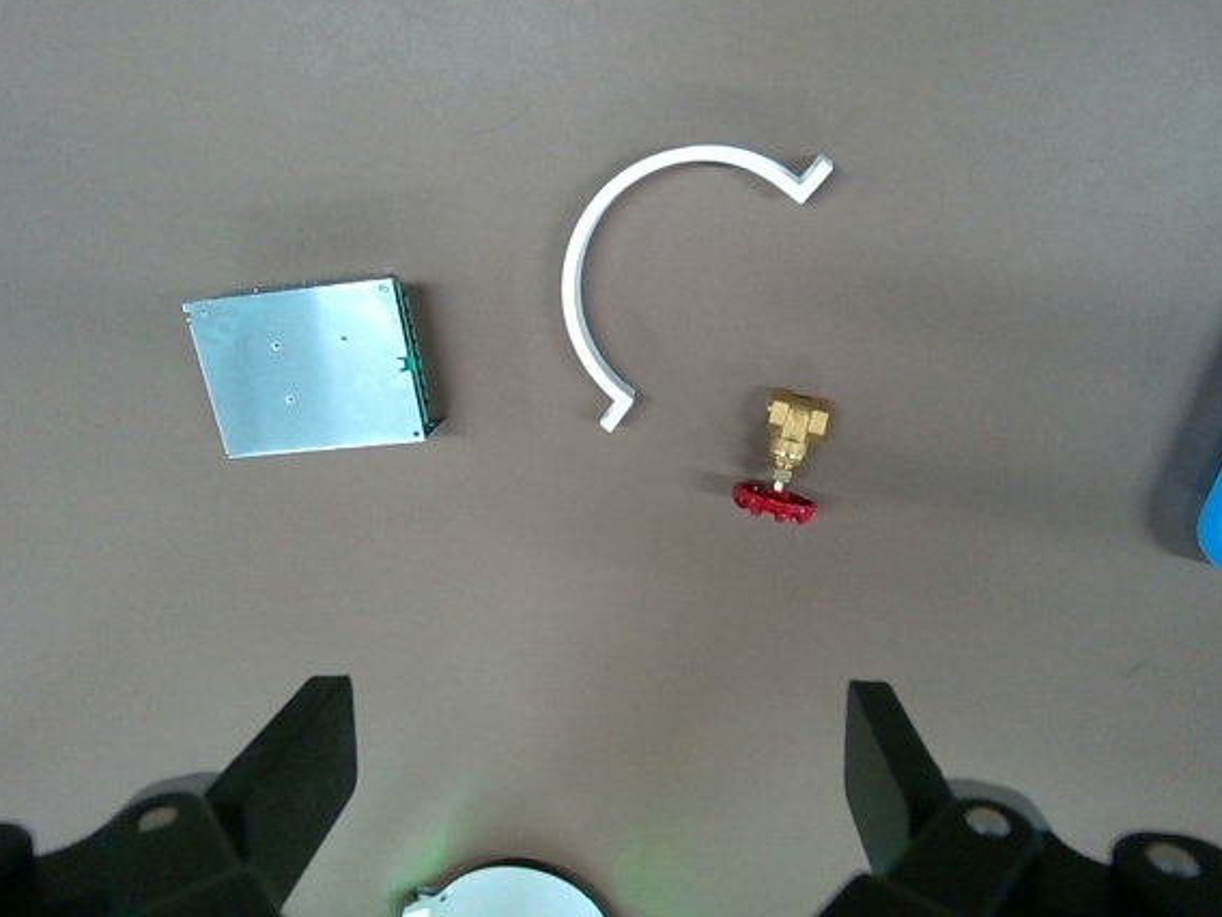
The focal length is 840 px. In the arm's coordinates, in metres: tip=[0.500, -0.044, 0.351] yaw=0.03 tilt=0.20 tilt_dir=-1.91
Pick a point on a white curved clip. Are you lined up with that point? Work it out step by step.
White curved clip: at (797, 186)
Where the gripper would land: (677, 352)
Error right in the image ≈ 0.066 m
Error up in the image ≈ 0.097 m
Image right, in the arm's axes = (cos(yaw), sin(yaw)) = (cos(0.03), sin(0.03)) = (1.000, 0.030)
Image up, in the arm's axes = (-sin(yaw), cos(yaw)) = (-0.030, 1.000)
Move = error right × image right + error up × image up = 0.066 × (1.000, 0.030) + 0.097 × (-0.030, 1.000) = (0.063, 0.099) m
Goal = tip + move = (0.500, -0.044) + (0.063, 0.099) = (0.563, 0.055) m
Length of the move = √(0.063² + 0.099²) = 0.117 m
Lined up (within 0.02 m)? 0.117 ≥ 0.02, so no
